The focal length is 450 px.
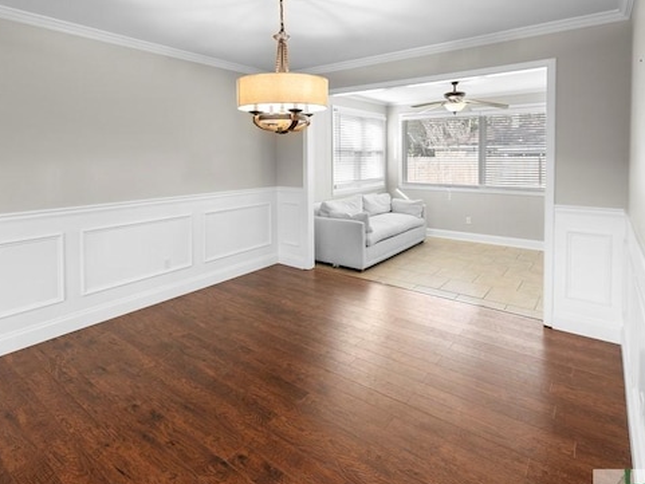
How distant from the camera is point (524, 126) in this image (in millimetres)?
7396

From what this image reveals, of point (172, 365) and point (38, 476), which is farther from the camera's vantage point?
point (172, 365)

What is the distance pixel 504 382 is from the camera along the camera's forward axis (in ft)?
9.79

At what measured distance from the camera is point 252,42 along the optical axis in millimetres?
4249

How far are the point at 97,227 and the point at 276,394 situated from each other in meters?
2.37

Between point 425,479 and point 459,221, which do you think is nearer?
point 425,479

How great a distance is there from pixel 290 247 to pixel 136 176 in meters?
2.35

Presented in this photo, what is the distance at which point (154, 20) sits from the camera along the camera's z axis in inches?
141

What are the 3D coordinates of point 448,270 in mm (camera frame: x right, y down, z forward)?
(1633, 368, 5953)

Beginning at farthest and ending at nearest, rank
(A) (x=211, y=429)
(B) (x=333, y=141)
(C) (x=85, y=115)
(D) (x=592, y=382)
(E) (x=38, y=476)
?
(B) (x=333, y=141) > (C) (x=85, y=115) > (D) (x=592, y=382) > (A) (x=211, y=429) > (E) (x=38, y=476)

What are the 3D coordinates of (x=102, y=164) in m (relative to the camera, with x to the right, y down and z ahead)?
(-2.00, -0.70, 3.99)

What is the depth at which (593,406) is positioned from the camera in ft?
8.88

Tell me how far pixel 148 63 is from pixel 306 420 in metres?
3.61

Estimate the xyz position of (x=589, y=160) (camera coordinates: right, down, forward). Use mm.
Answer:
(2136, -657, 3719)

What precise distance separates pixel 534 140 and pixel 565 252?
4034 mm

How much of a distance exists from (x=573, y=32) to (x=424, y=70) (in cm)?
131

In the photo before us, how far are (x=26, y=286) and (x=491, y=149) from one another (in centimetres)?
698

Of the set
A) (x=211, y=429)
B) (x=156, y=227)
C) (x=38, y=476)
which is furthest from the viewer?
(x=156, y=227)

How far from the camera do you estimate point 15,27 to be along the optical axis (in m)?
3.29

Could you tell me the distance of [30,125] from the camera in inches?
135

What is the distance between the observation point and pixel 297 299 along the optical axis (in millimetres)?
4689

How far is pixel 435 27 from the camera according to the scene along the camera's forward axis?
3.86 meters

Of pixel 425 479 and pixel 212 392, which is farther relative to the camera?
pixel 212 392
